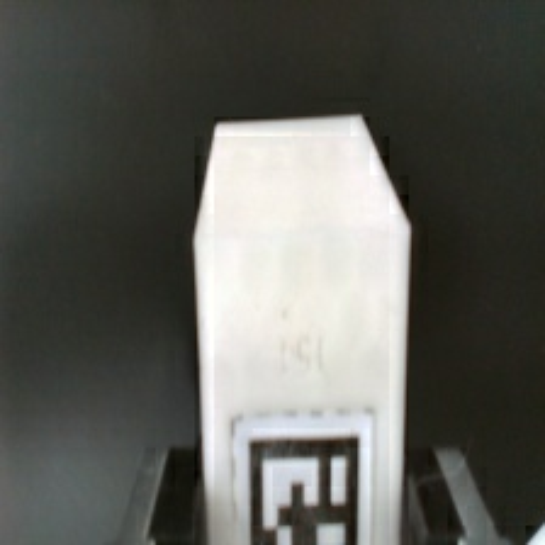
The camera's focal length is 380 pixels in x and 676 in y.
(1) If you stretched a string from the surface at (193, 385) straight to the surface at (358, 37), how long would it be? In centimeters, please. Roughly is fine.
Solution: roughly 7 cm
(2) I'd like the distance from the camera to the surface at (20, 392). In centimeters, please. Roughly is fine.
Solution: roughly 10 cm
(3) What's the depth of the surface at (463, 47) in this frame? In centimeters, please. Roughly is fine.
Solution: roughly 10 cm
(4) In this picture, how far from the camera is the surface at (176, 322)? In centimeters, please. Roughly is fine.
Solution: roughly 10 cm
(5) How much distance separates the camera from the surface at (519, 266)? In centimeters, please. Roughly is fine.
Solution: roughly 11 cm
